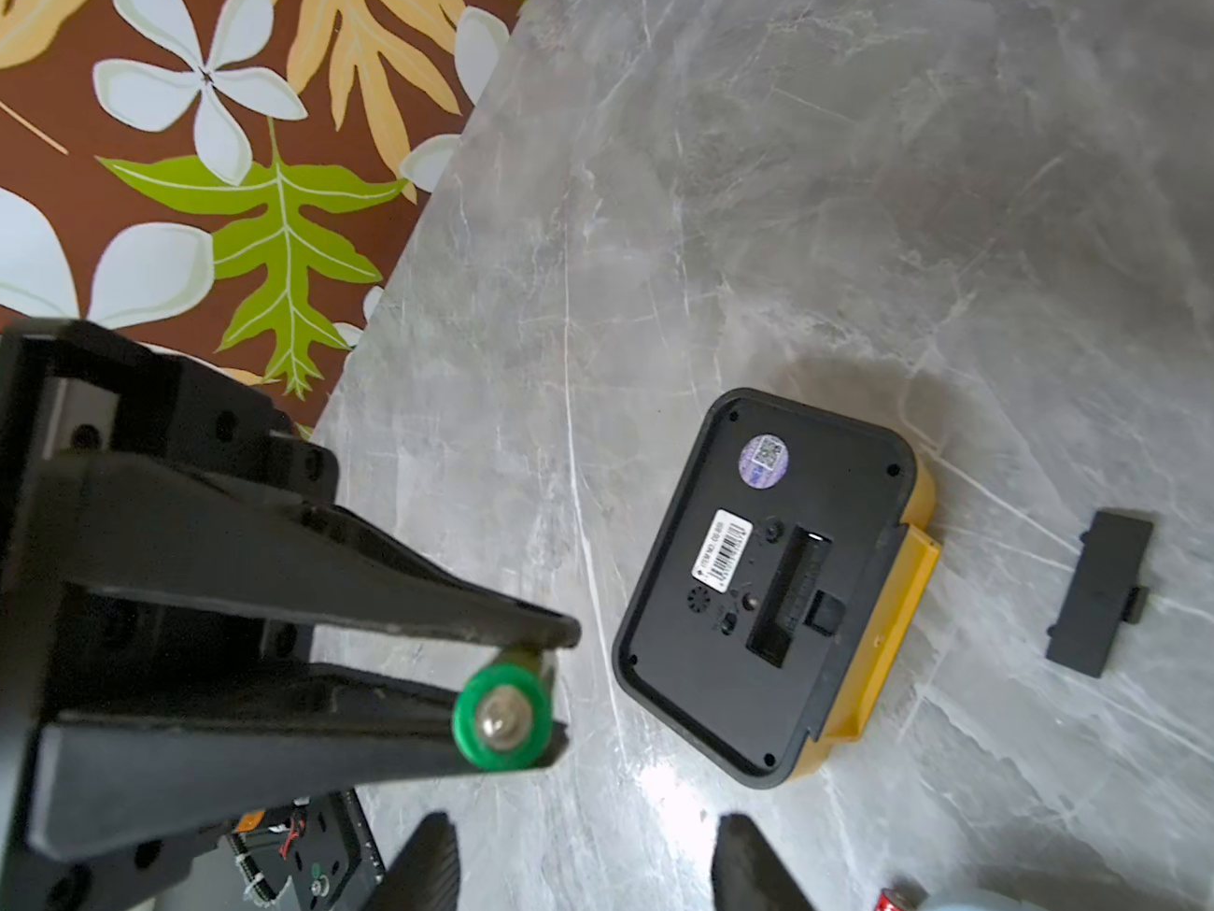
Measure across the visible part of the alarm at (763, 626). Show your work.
Physical size ≈ 14.8 cm
Endpoints: (709, 759), (849, 417)
Size in pixels = √((849 − 709)² + (759 − 417)²) = 370 px
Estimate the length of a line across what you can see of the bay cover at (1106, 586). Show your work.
Physical size ≈ 5.8 cm
Endpoints: (1076, 672), (1134, 511)
Size in pixels = √((1134 − 1076)² + (672 − 511)²) = 171 px
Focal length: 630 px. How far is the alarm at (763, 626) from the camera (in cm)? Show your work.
Depth = focal length × physical size / size in pixels = 630 × 14.8 / 370 = 25.2 cm
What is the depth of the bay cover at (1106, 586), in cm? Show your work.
Depth = focal length × physical size / size in pixels = 630 × 5.8 / 171 = 21.4 cm
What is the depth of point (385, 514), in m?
0.532
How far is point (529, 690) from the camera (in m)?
0.091
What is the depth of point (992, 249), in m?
0.278
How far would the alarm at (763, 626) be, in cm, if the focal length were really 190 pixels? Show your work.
Depth = focal length × physical size / size in pixels = 190 × 14.8 / 370 = 7.6 cm
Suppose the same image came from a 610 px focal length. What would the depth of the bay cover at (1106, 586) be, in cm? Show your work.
Depth = focal length × physical size / size in pixels = 610 × 5.8 / 171 = 20.7 cm
